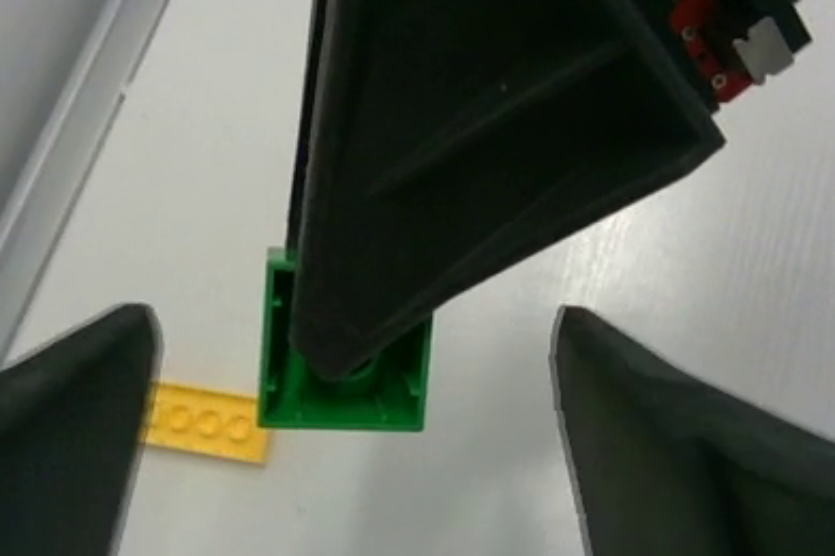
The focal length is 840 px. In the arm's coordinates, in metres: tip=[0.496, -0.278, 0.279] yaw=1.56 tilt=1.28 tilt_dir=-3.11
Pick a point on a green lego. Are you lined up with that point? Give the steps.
Green lego: pixel (380, 394)
Spot straight below the gripper: (349, 325)
Offset right in the picture ~ 0.000 m
Offset up in the picture ~ -0.006 m
Picture right, in the arm's axes = (cos(yaw), sin(yaw)) = (cos(1.56), sin(1.56)) = (0.011, 1.000)
Picture up, in the arm's axes = (-sin(yaw), cos(yaw)) = (-1.000, 0.011)
Move = offset right * picture right + offset up * picture up = 0.000 * (0.011, 1.000) + (-0.006) * (-1.000, 0.011) = (0.006, 0.000) m
Goal = tip + move = (0.496, -0.278) + (0.006, 0.000) = (0.502, -0.278) m
Length of the move = sqrt(0.006**2 + 0.000**2) = 0.006 m
Lined up (within 0.02 m)? 0.006 < 0.02, so yes
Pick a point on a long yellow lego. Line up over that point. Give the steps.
Long yellow lego: pixel (193, 420)
Spot straight below the gripper: (349, 325)
Offset right in the picture ~ -0.136 m
Offset up in the picture ~ 0.034 m (measured in the arm's xy plane; from this camera angle, the point appears below the landing spot)
Picture right, in the arm's axes = (cos(yaw), sin(yaw)) = (cos(1.56), sin(1.56)) = (0.011, 1.000)
Picture up, in the arm's axes = (-sin(yaw), cos(yaw)) = (-1.000, 0.011)
Move = offset right * picture right + offset up * picture up = -0.136 * (0.011, 1.000) + 0.034 * (-1.000, 0.011) = (-0.035, -0.136) m
Goal = tip + move = (0.496, -0.278) + (-0.035, -0.136) = (0.461, -0.414) m
Length of the move = sqrt((-0.035)**2 + (-0.136)**2) = 0.140 m
Lined up before the move (within 0.02 m)? 0.140 >= 0.02, so no
